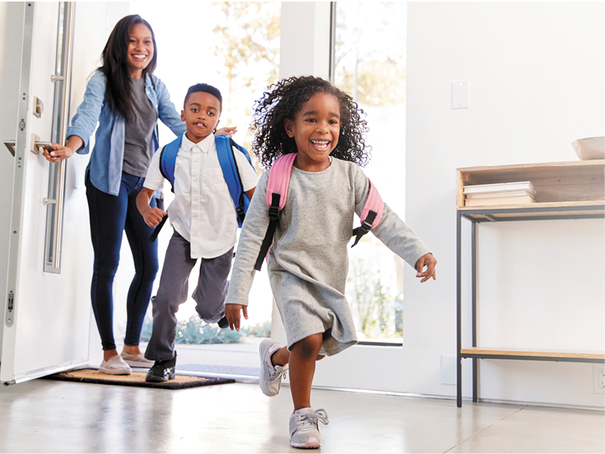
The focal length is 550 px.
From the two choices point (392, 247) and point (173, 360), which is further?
point (173, 360)

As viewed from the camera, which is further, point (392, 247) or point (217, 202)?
point (217, 202)

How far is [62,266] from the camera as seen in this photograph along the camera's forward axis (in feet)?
8.89

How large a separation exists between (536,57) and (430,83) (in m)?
0.47

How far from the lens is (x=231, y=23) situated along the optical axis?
3.40m

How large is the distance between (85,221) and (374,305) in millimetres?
1586

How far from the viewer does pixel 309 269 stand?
1.55m

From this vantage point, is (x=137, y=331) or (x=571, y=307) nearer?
(x=571, y=307)

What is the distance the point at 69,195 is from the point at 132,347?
0.82 metres

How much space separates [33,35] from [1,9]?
69 centimetres

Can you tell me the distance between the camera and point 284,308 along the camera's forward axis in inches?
60.3

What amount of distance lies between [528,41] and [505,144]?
0.48m

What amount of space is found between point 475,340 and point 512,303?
0.22 meters

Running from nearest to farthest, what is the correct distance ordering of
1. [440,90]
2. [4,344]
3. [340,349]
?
[340,349], [4,344], [440,90]

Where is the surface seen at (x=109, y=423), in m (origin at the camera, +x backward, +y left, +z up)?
(-1.56, 0.54, -0.55)

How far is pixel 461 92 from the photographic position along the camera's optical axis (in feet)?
8.36

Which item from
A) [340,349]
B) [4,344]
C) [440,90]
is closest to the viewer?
[340,349]

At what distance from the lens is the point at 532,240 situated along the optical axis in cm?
236

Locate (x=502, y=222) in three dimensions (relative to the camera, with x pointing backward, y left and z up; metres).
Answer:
(-2.41, -0.87, 0.02)

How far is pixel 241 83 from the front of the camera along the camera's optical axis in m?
3.34

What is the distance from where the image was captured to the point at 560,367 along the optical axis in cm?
224

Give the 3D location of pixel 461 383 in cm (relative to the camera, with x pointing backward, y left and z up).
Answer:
(-232, -67, -65)

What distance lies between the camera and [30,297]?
2367 millimetres
